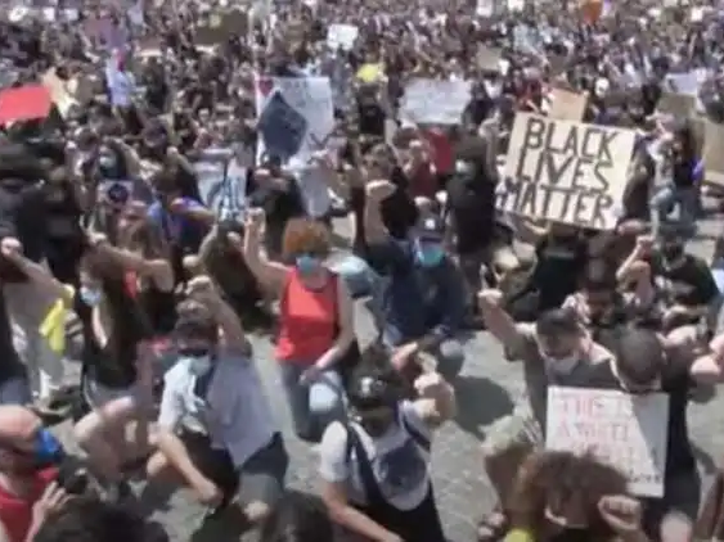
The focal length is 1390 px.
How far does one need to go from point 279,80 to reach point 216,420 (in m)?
6.71

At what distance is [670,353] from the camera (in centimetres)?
521

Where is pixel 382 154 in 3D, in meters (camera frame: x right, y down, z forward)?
(0.13, -0.76, 9.06)

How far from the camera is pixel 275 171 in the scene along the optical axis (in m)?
9.86

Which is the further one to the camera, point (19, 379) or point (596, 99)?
point (596, 99)

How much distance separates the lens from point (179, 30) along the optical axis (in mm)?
25927

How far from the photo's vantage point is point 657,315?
20.5ft

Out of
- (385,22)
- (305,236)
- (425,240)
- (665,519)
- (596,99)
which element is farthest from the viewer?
(385,22)

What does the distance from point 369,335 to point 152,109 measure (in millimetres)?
6381

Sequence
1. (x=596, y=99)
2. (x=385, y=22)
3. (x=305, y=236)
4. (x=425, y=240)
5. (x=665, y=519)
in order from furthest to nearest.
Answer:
(x=385, y=22), (x=596, y=99), (x=425, y=240), (x=305, y=236), (x=665, y=519)

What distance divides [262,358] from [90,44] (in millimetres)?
15677

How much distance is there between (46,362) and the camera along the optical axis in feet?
25.1

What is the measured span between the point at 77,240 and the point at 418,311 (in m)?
2.14

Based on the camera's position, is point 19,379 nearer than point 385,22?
Yes

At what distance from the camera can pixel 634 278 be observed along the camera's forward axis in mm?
6682

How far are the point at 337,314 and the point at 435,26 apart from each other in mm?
22398

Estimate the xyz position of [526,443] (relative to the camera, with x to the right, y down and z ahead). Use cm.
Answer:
(62, 65, 522)

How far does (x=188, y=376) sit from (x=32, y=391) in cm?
211

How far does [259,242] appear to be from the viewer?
7.26 meters

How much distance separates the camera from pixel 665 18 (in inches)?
1323

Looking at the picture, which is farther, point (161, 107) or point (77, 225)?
point (161, 107)

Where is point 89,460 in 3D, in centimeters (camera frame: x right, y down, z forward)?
(-121, 84, 619)

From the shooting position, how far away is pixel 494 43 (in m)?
25.0
